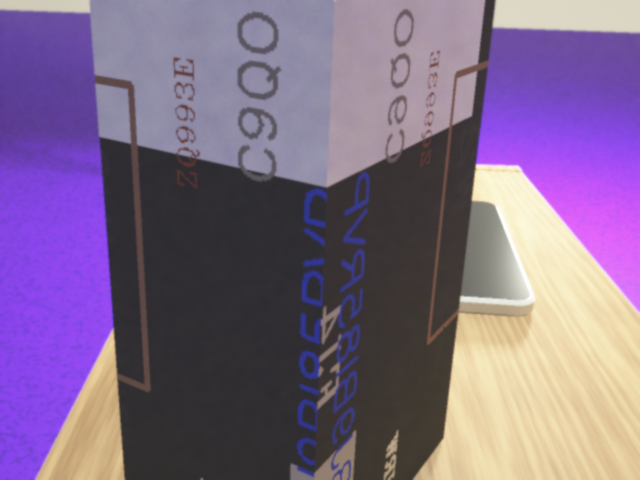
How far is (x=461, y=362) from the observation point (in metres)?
0.31

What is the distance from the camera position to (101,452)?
9.74 inches

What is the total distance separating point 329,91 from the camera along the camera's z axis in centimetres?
14.0

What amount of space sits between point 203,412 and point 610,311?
235mm

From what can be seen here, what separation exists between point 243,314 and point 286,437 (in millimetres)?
30

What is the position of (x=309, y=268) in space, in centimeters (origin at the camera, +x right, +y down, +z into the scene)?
(-0.2, 0.6, 15.5)

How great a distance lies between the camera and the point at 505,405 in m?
0.28

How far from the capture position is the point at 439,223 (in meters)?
0.21

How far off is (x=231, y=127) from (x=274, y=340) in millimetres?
47

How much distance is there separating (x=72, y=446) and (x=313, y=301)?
13.3cm

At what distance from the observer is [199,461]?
0.632 ft

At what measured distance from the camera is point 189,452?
19.4 cm

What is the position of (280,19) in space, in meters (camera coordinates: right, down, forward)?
(-0.007, -0.041, 0.141)

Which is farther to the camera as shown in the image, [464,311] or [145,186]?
[464,311]

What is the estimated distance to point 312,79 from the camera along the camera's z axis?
0.14m

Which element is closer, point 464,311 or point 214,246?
point 214,246

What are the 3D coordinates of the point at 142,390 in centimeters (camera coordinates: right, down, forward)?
(-4.5, 3.9, 19.6)

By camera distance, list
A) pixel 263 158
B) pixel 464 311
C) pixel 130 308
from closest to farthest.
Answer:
pixel 263 158, pixel 130 308, pixel 464 311

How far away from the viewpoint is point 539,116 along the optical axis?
2494mm

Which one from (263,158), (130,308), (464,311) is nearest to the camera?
(263,158)

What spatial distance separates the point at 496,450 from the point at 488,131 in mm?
2106

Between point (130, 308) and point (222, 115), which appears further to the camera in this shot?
point (130, 308)

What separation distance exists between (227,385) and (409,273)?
2.14 inches
